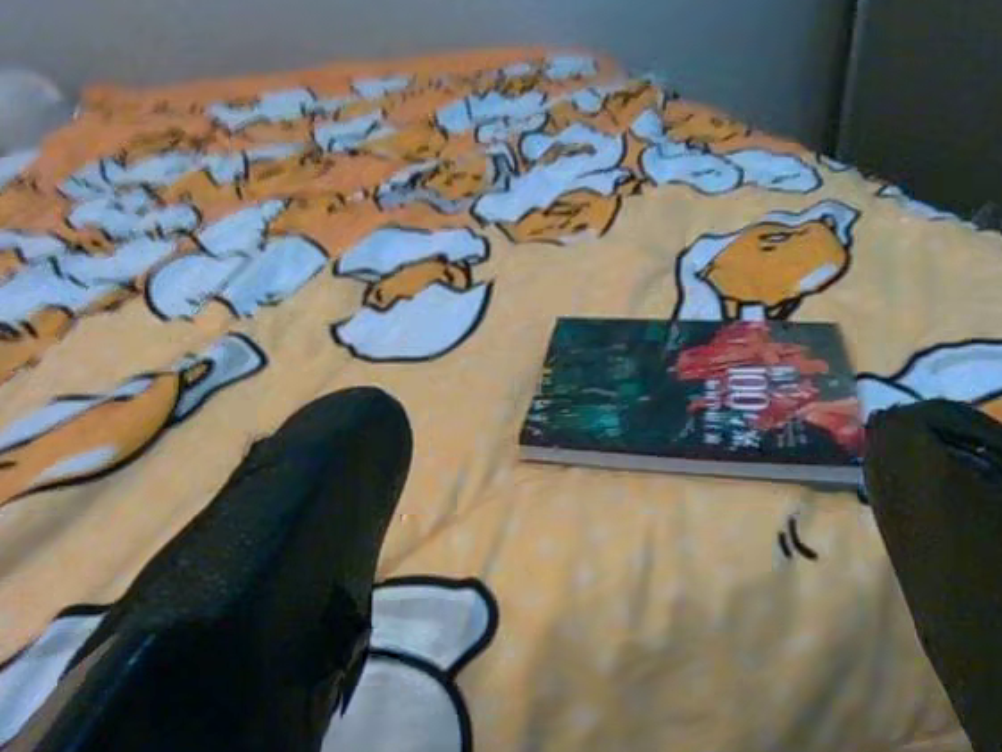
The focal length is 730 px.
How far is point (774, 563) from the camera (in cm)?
39.0
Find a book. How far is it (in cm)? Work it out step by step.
Position in the image: (747, 399)
Opposite edges: (541, 381), (857, 407)
Size in pixels = sqrt((857 - 541)^2 + (407 - 381)^2) = 317 px
Physical size ≈ 19.7 cm
Depth = focal length * physical size / size in pixels = 730 * 19.7 / 317 = 45.4 cm
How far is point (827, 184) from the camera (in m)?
0.743
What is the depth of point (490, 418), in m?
0.460
